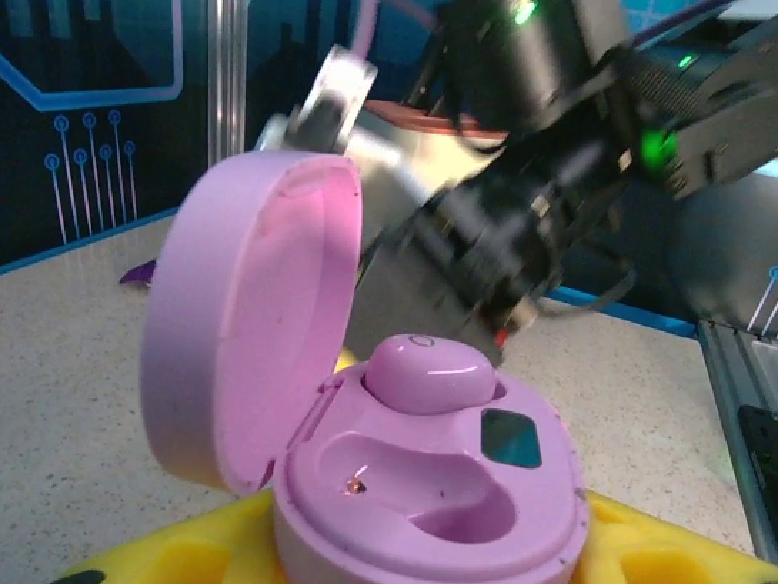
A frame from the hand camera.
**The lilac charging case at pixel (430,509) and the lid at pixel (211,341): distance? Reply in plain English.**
It's about 3.5 cm.

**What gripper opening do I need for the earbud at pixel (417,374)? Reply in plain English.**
1.2 cm or so.

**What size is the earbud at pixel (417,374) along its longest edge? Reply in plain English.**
Around 2.0 cm, longest side.

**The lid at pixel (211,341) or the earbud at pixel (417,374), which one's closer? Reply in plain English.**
The lid is the nearer one.

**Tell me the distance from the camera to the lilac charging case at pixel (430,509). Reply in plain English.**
I'd say 6.8 cm.

